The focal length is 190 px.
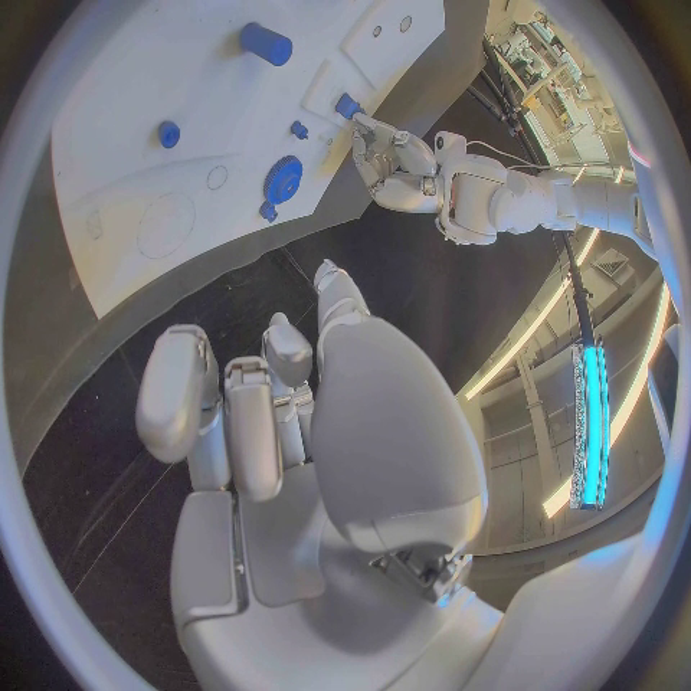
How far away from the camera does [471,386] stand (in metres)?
2.040

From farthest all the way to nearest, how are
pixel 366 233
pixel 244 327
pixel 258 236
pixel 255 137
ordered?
pixel 366 233 → pixel 244 327 → pixel 258 236 → pixel 255 137

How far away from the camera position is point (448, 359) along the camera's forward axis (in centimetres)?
109.1

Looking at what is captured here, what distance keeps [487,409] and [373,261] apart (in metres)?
2.856

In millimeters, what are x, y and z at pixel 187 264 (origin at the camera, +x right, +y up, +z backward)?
(-194, 84, -197)

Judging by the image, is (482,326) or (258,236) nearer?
(258,236)

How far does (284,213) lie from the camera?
0.307m

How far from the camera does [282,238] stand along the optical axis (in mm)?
373

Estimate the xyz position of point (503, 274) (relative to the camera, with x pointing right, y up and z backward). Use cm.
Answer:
(96.2, 33.5, -86.8)

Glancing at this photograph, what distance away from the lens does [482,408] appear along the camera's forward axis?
2.372 m

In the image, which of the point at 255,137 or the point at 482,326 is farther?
the point at 482,326

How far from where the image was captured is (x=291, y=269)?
0.889 m

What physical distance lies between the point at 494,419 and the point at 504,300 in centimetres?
228.8

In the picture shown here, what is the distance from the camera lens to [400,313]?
104.1 centimetres

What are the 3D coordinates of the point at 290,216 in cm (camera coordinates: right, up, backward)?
(-9.2, 19.5, -33.1)

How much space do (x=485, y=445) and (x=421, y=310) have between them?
2607mm

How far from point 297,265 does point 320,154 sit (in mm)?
683

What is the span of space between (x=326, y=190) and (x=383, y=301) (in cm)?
72.9

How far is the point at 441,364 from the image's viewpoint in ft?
3.583

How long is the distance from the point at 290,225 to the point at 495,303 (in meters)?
1.193

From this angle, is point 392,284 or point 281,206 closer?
point 281,206

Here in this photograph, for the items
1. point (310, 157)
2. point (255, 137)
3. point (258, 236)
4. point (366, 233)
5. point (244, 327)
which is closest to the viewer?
point (255, 137)

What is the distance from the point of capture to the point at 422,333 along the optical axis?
41.77 inches
